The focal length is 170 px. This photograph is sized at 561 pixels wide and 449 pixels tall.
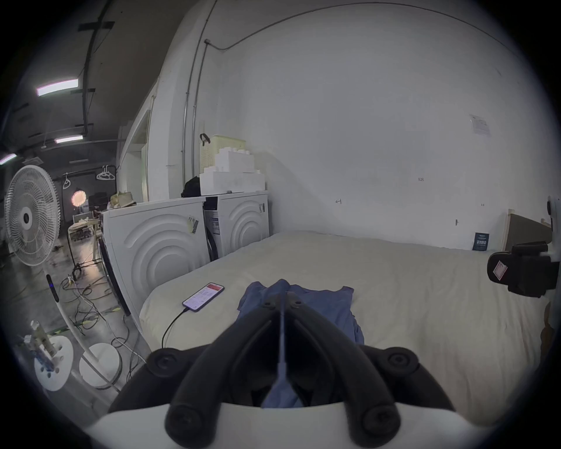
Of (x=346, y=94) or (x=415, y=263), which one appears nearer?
(x=415, y=263)

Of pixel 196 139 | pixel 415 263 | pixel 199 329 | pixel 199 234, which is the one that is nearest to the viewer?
pixel 199 329

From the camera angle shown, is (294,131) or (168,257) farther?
(294,131)

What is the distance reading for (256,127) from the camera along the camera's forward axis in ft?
4.906

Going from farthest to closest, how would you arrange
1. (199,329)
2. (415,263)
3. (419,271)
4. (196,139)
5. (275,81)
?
(196,139) > (275,81) > (415,263) > (419,271) > (199,329)

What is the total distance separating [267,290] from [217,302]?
179mm

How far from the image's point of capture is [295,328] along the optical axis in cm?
7.7

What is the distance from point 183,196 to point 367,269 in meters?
1.290

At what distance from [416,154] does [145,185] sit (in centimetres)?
316.6

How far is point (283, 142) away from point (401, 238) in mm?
1268

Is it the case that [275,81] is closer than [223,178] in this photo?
No

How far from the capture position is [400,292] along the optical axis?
46.1cm

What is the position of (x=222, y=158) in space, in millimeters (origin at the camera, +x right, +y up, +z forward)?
(-411, 472, 1074)

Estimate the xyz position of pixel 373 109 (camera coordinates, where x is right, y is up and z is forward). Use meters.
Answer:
(0.705, 0.885, 0.936)

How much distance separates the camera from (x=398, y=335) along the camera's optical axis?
294 millimetres

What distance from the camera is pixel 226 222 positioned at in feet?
3.393

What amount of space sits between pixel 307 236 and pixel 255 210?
0.450 meters

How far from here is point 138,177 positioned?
2080 mm

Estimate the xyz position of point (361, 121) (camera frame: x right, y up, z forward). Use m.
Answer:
(0.614, 0.790, 1.014)

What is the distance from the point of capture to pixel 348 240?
106.6cm

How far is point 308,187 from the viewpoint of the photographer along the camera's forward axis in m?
1.355

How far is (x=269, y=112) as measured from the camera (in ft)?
4.559

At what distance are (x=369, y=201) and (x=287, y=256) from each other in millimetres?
757
